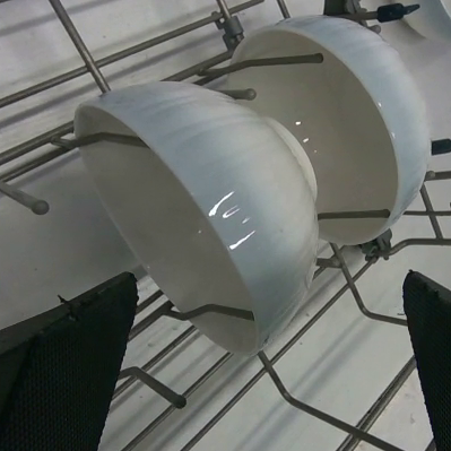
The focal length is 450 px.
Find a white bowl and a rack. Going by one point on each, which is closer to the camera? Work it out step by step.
White bowl: pixel (211, 204), depth ~ 12.0 cm
Rack: pixel (8, 164), depth ~ 21.3 cm
Compare the depths: 12.0 < 21.3
Answer: white bowl
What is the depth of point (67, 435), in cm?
9.6
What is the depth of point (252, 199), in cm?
12.7
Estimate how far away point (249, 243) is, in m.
0.12
